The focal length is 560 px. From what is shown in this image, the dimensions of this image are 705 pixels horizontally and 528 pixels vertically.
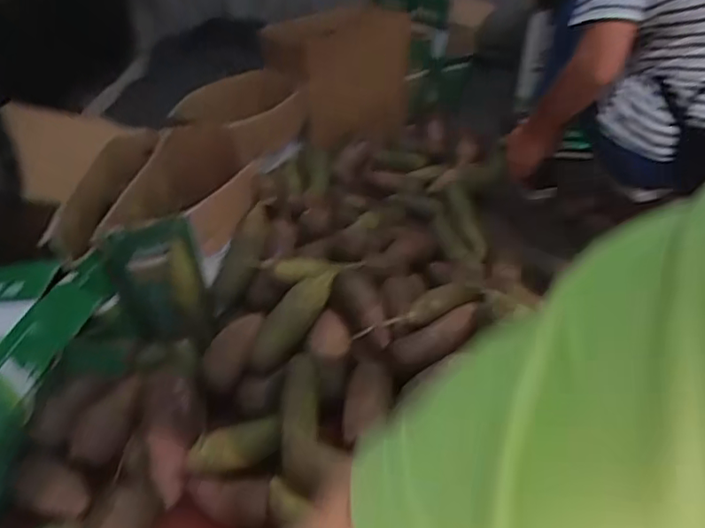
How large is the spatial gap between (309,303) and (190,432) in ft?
0.821

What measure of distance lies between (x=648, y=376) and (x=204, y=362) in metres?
0.822

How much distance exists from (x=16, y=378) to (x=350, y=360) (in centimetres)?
44.9

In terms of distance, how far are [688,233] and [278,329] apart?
75.9 cm

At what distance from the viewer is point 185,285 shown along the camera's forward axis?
92.7cm

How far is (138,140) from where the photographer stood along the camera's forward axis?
1154 millimetres

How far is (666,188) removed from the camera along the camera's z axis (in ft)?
3.479

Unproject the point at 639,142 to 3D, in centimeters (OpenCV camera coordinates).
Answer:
(50.9, -21.6, 98.7)

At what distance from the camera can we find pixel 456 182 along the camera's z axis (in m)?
1.335

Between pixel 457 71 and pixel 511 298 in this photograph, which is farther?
pixel 457 71

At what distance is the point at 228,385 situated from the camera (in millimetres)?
892

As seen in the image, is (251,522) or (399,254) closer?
(251,522)

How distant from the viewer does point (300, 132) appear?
1.554 meters

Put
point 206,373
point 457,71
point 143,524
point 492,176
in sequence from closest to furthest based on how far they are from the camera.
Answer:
point 143,524
point 206,373
point 492,176
point 457,71

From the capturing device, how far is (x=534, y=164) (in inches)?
49.59

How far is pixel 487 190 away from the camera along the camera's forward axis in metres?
1.347

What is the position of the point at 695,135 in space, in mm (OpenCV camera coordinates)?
(591, -222, 957)

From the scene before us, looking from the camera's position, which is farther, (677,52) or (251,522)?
(677,52)

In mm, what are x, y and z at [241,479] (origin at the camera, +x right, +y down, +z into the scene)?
(-149, 289, 745)

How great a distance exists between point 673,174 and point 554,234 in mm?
382

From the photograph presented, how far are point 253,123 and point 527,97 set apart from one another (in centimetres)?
79.7

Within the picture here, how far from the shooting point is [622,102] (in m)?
1.014

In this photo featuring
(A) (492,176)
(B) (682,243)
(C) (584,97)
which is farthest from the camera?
(A) (492,176)
